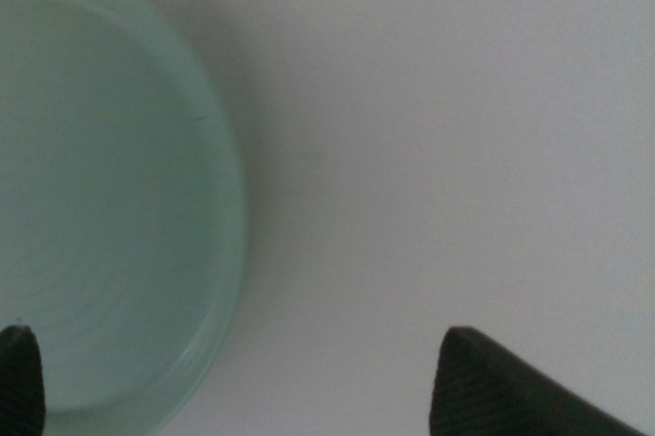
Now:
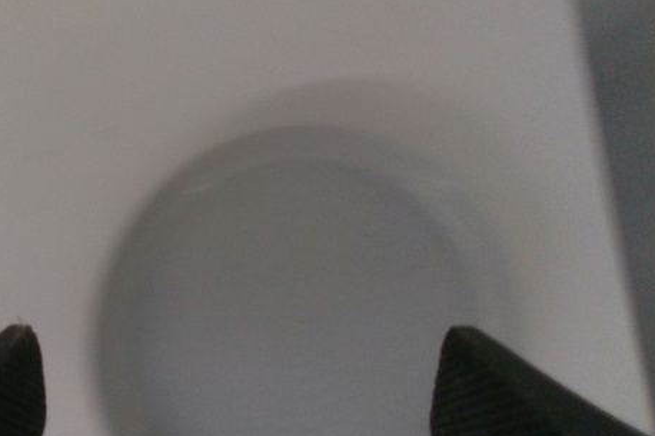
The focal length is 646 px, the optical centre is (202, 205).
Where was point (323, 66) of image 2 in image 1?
out of view
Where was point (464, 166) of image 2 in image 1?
out of view
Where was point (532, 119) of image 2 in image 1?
out of view
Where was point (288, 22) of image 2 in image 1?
out of view
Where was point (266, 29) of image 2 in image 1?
out of view
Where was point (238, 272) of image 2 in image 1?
out of view
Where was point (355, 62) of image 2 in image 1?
out of view
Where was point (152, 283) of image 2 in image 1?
out of view
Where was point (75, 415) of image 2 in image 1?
out of view
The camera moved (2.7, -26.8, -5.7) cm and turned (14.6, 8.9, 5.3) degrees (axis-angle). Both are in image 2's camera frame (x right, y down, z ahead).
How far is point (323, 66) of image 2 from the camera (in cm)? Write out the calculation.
In image 1: out of view, so can't triangulate
Depth by eye ~ 31.5 cm
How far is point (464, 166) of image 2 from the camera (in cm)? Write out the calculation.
In image 1: out of view, so can't triangulate
Depth by eye ~ 30.0 cm
